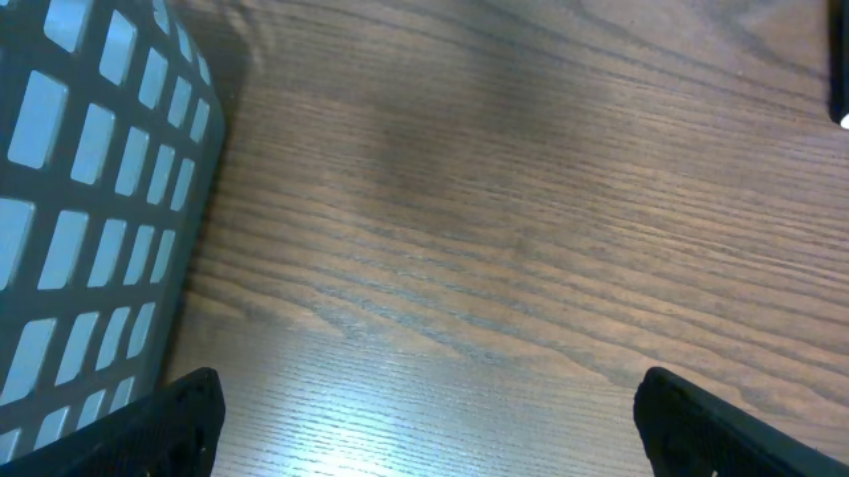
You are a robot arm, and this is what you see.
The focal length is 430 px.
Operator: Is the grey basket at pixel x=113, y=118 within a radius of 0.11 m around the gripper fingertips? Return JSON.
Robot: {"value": false}
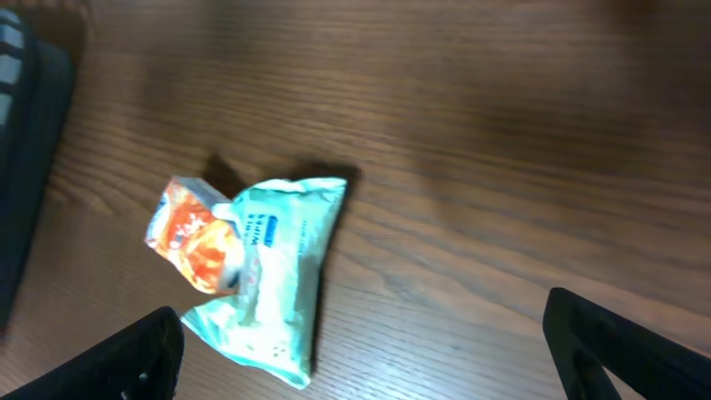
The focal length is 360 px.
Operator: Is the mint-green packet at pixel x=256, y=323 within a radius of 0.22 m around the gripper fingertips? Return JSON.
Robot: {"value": true}
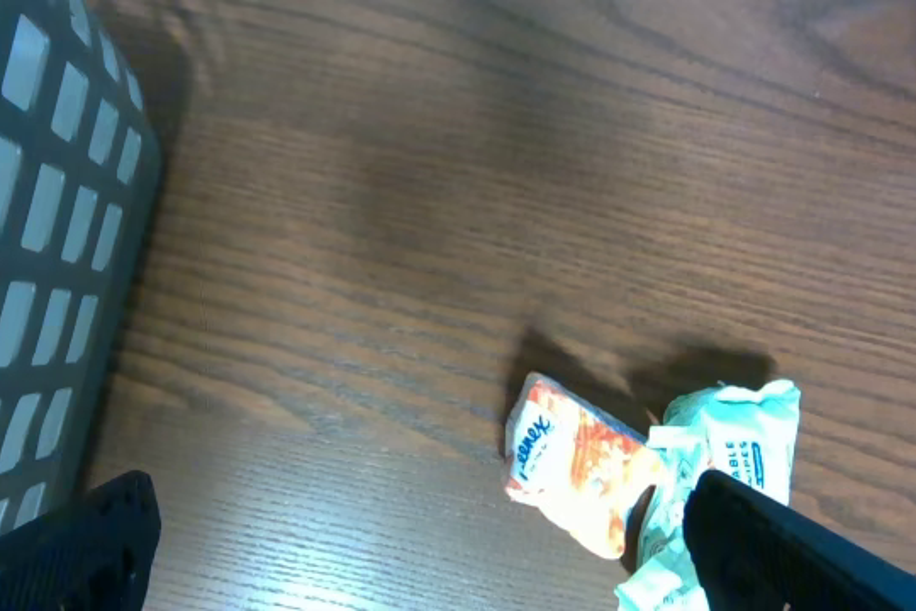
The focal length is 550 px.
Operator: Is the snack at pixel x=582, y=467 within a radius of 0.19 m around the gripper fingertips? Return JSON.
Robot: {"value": true}
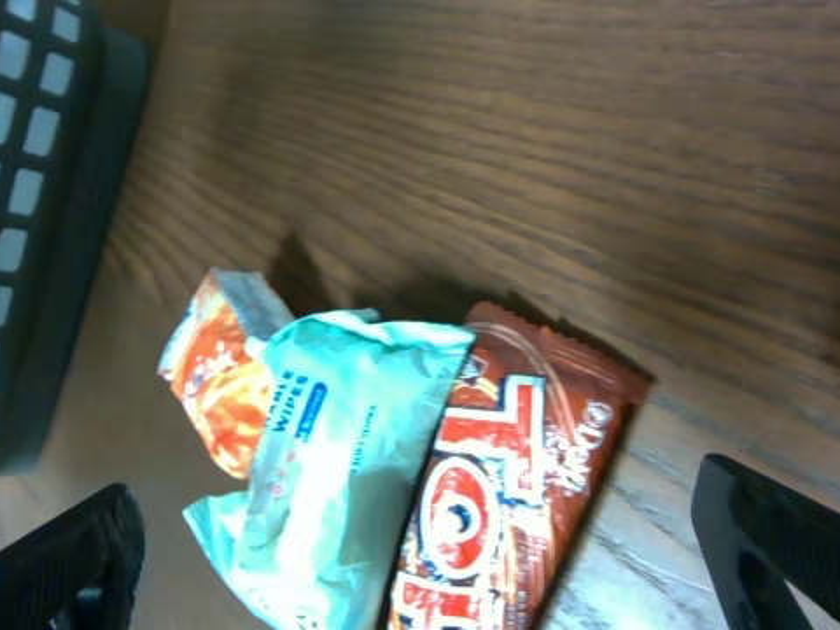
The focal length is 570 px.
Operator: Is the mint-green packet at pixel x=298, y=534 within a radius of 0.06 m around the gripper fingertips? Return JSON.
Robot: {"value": false}
